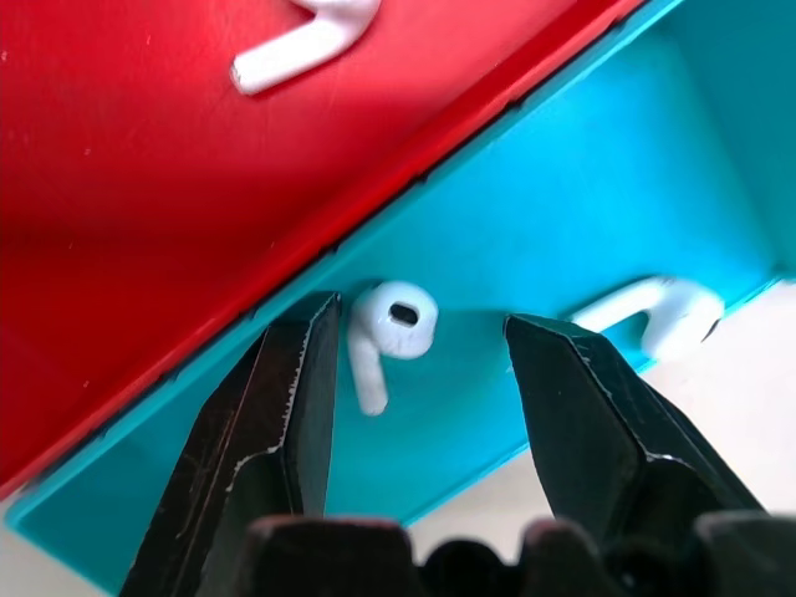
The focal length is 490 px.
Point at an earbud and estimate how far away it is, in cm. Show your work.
Location: (393, 317)
Edge pixels: (375, 415), (400, 283)
Apparent size = sqrt((400 - 375)^2 + (415 - 283)^2) = 134 px
Physical size ≈ 2.9 cm
Distance from the camera = focal length * physical size / apparent size = 490 * 2.9 / 134 = 10.6 cm
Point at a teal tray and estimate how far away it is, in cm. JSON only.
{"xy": [648, 162], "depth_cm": 9.8}
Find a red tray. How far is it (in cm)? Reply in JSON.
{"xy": [167, 195], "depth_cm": 9.4}
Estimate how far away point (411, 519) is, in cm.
11.7
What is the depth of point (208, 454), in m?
0.062
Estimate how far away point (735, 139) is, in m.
0.095
